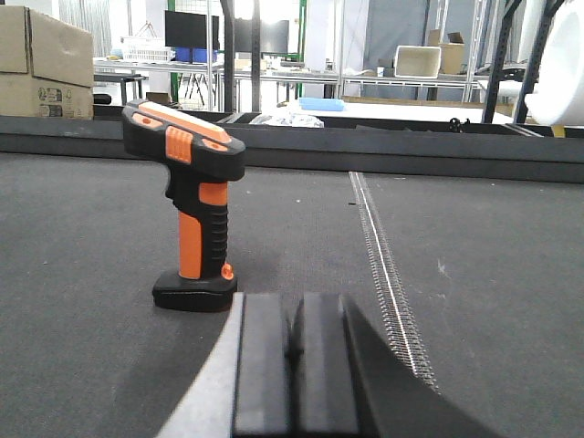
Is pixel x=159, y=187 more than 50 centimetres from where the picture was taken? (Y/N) Y
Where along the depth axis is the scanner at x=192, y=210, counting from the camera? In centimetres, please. 40
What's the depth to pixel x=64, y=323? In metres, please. 0.40
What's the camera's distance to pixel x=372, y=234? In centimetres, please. 61
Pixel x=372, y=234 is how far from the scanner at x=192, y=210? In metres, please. 0.29
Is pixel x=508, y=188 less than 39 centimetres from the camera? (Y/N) N
